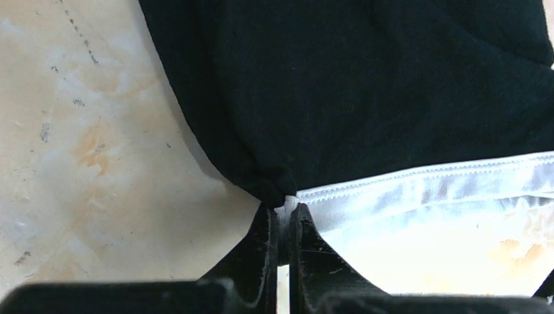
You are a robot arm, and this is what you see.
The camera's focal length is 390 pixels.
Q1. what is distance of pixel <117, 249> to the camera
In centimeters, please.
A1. About 13.2 cm.

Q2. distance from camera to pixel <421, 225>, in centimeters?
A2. About 18.9 cm.

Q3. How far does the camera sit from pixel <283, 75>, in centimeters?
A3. About 14.8 cm.

